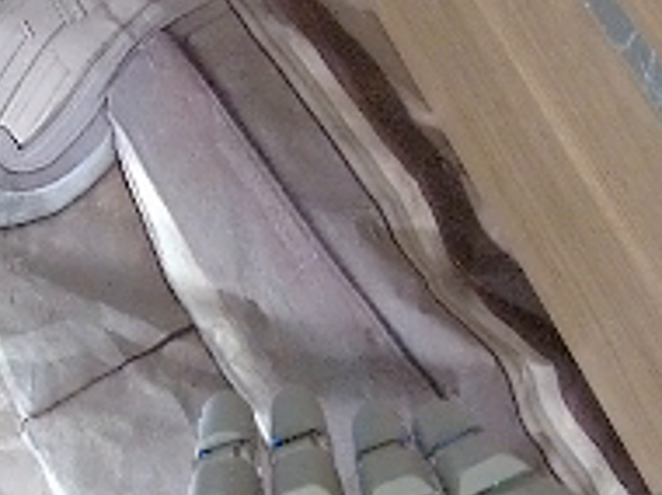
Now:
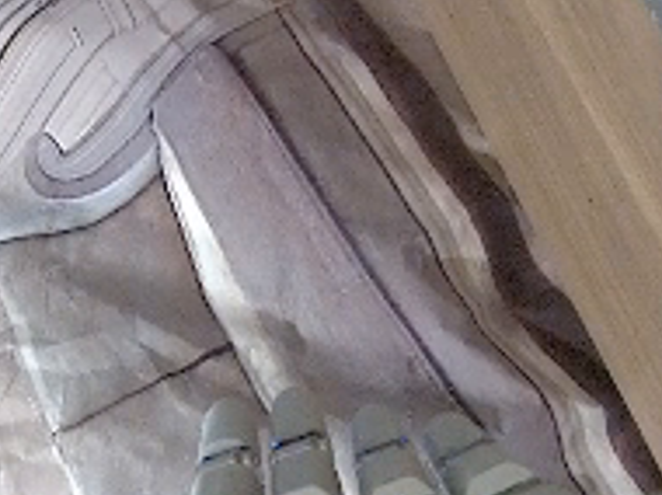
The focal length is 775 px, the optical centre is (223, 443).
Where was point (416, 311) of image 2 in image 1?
[373, 284]
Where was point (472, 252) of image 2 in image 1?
[422, 222]
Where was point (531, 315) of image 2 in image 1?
[481, 279]
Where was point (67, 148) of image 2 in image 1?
[23, 140]
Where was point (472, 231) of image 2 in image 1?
[421, 201]
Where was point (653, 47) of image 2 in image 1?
[574, 10]
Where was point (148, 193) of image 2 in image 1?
[105, 181]
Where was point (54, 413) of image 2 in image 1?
[23, 401]
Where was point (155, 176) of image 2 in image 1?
[111, 163]
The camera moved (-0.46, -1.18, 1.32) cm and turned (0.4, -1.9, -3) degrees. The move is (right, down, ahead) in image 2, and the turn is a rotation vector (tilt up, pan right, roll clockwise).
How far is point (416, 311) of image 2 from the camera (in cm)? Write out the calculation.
In image 1: (373, 284)
Lens distortion: small, but non-square pixels can throw off triangulation
Estimated depth ≈ 54.7 cm
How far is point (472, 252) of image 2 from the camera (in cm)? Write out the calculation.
In image 1: (422, 222)
Lens distortion: small, but non-square pixels can throw off triangulation
Estimated depth ≈ 55.3 cm
